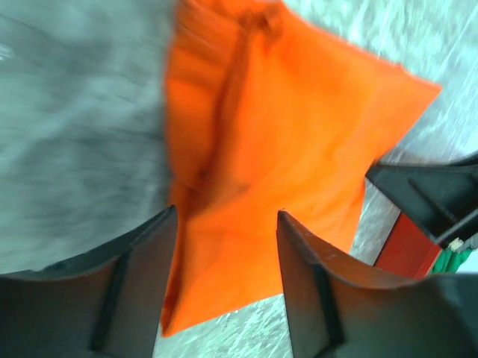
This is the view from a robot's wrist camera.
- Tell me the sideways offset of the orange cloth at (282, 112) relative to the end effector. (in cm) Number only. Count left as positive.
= -2.9
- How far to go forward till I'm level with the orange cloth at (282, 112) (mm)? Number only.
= 46
